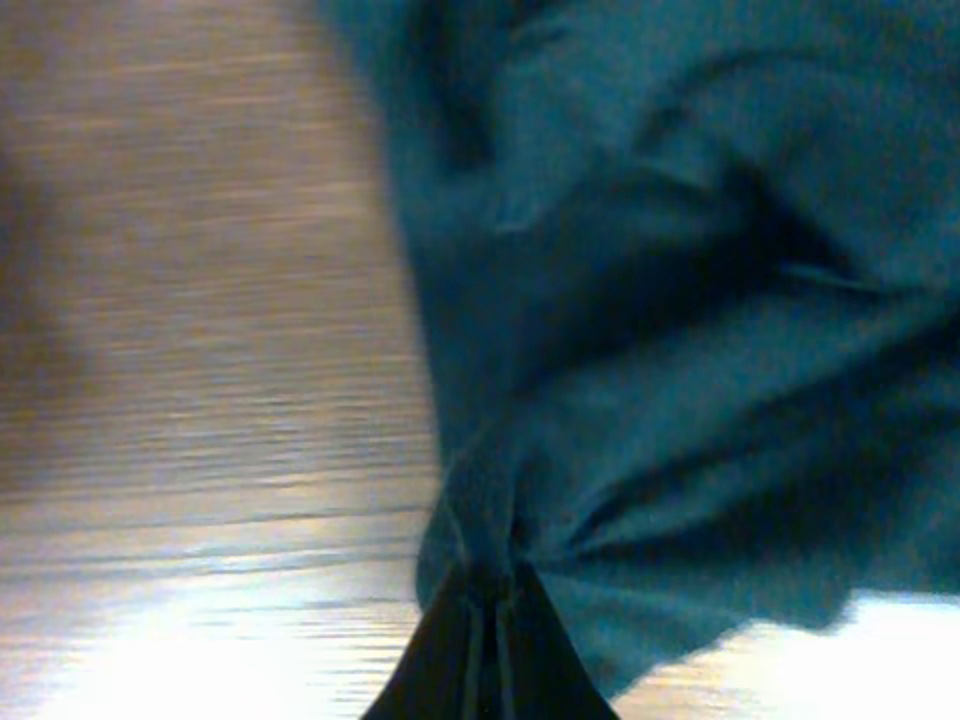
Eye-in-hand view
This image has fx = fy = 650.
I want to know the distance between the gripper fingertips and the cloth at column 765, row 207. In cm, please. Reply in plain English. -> The separation between the fingertips and the cloth at column 765, row 207 measures 9.8 cm.
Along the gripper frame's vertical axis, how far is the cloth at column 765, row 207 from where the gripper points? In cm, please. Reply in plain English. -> In the end effector's frame, the vertical correction needed to align with the cloth at column 765, row 207 is 4.1 cm up.
